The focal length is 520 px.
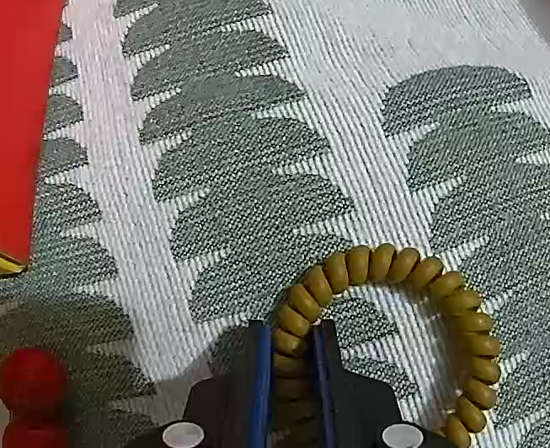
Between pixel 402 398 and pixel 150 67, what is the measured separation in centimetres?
11.8

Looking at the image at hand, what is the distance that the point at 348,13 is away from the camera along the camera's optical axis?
0.497 ft

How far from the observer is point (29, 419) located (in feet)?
0.395

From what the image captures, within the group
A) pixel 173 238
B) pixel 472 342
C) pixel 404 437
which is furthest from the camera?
pixel 173 238

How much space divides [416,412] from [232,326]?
0.168ft

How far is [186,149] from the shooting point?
0.143 m

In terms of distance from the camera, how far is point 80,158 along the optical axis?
147mm

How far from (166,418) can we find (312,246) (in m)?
0.059

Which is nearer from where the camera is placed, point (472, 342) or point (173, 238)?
point (472, 342)

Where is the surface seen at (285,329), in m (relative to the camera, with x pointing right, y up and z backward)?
(0.003, -0.025, -0.123)

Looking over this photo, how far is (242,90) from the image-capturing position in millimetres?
146

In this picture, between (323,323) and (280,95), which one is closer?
(323,323)

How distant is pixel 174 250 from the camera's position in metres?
0.137

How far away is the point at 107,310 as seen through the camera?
0.446ft

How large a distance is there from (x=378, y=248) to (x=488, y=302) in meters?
0.032

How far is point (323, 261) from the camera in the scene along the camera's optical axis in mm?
127

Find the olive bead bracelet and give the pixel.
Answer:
(402, 331)

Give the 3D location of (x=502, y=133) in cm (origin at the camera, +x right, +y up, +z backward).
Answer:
(6.4, 2.5, -13.6)
